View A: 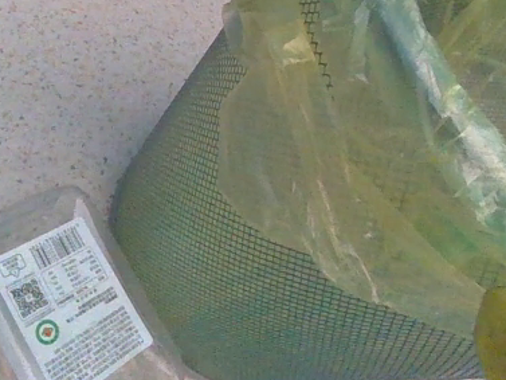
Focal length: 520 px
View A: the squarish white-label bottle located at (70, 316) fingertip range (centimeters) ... 21.7
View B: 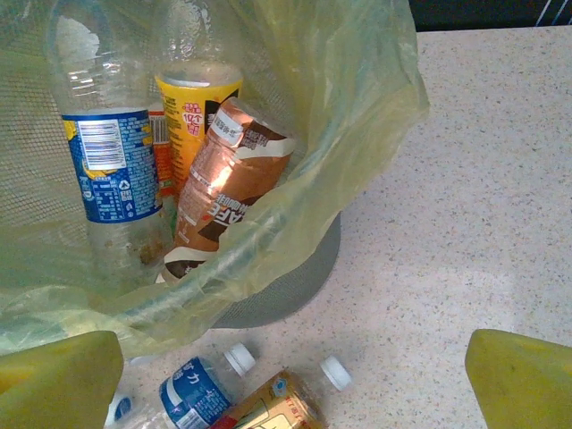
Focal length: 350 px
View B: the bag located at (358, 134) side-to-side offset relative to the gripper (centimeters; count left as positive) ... -1.9
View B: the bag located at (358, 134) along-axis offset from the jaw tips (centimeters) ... 3.4
